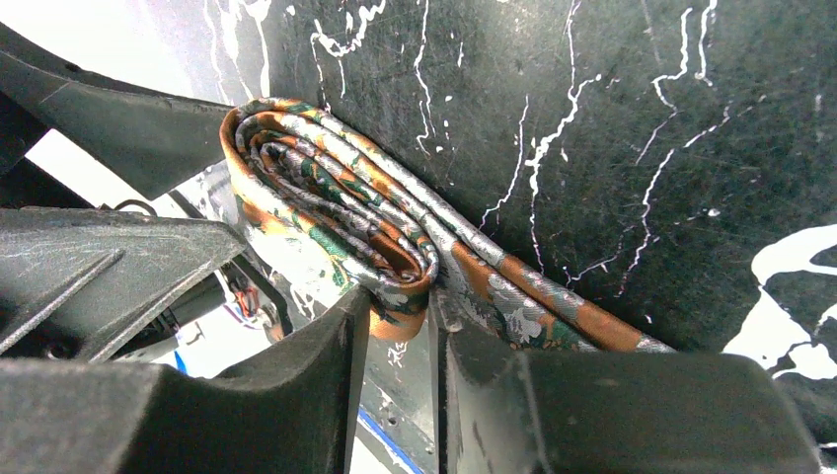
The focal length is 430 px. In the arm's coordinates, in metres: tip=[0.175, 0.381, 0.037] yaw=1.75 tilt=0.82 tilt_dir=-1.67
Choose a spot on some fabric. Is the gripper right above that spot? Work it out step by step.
Fabric: at (358, 227)
Going straight down, the gripper lands at: (396, 292)
Error right in the picture ~ -0.019 m
Error up in the picture ~ 0.018 m
Picture right, in the arm's axes = (cos(yaw), sin(yaw)) = (cos(1.75), sin(1.75)) = (-0.178, 0.984)
Picture up, in the arm's axes = (-sin(yaw), cos(yaw)) = (-0.984, -0.178)
Move = error right * picture right + error up * picture up = -0.019 * (-0.178, 0.984) + 0.018 * (-0.984, -0.178) = (-0.014, -0.022) m
Target = tip + move = (0.175, 0.381) + (-0.014, -0.022) = (0.161, 0.359) m
Length of the move = sqrt((-0.014)**2 + (-0.022)**2) = 0.026 m
Lined up (within 0.02 m)? 0.026 >= 0.02, so no
